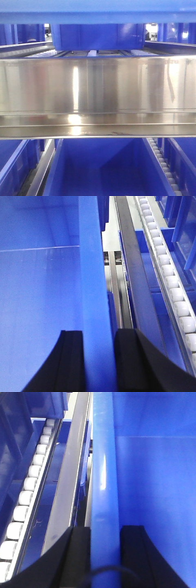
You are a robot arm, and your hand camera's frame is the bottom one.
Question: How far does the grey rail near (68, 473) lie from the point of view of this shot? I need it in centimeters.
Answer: Roughly 39.3 cm.

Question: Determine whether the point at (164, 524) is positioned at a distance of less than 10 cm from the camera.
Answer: no

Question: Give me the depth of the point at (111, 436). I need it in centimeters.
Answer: Roughly 16.4 cm from the viewpoint.

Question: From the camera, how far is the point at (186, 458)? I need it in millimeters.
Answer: Around 311 mm.

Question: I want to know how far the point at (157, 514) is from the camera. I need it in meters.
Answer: Estimated at 0.280 m.

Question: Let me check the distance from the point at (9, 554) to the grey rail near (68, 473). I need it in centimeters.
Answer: Roughly 17.2 cm.

